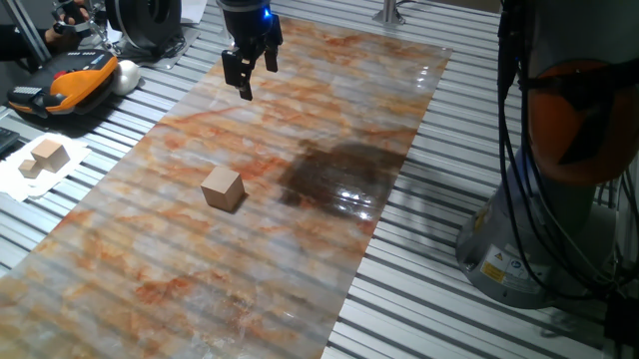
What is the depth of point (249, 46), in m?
0.747
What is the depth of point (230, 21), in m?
0.716
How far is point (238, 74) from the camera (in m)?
0.741
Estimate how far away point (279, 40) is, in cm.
82.6
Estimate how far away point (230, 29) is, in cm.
73.0
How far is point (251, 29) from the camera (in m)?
0.716
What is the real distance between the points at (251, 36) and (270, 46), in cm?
7.3
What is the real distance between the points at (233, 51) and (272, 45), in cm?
9.5
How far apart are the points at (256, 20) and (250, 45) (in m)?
0.051
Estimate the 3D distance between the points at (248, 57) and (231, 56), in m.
0.042
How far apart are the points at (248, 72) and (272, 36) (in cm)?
11.3
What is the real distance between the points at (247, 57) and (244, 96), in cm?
6.9
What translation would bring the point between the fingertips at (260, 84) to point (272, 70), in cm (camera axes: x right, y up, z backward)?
1.9, 3.1, -2.4
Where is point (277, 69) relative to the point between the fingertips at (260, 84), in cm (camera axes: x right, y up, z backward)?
2.9, 3.1, -1.7
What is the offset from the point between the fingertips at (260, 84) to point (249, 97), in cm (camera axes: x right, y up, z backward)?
-1.4, -3.0, 3.7
